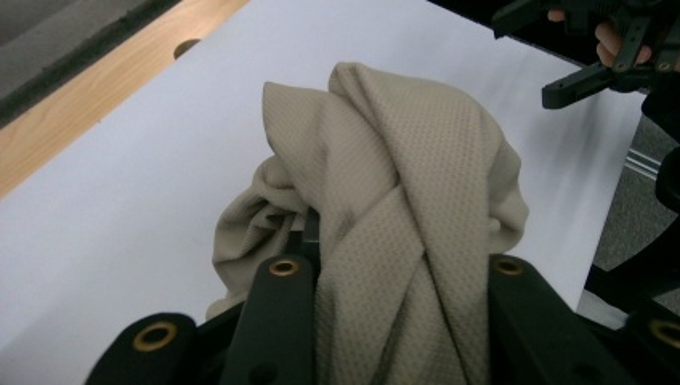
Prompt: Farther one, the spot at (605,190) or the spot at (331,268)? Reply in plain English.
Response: The spot at (605,190), it's more distant.

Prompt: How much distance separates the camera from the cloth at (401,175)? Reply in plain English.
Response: About 75 mm from the camera.

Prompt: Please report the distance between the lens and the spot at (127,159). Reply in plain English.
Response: Its depth is about 354 mm.

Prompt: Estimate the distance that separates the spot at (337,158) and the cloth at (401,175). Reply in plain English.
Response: ~16 mm

